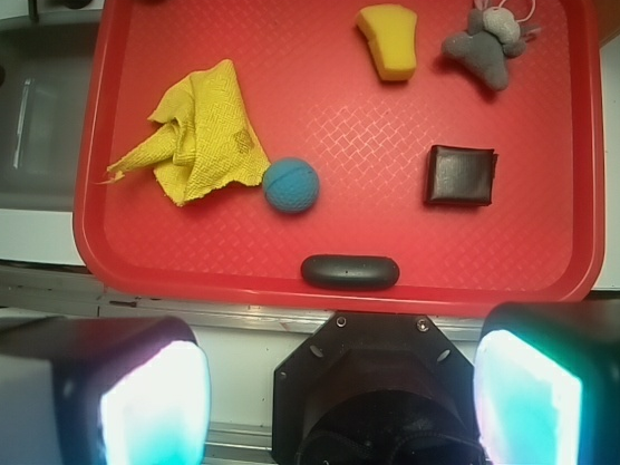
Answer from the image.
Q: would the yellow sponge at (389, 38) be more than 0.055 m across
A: No.
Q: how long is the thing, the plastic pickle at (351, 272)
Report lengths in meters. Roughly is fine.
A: I'd guess 0.07 m.
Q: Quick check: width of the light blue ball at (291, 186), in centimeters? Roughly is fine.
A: Just about 4 cm.
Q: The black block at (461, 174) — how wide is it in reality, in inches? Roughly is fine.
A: Somewhere near 2 in.
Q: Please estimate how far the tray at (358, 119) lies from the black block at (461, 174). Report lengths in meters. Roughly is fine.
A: ~0.09 m
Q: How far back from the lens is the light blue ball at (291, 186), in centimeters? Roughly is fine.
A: 25 cm.
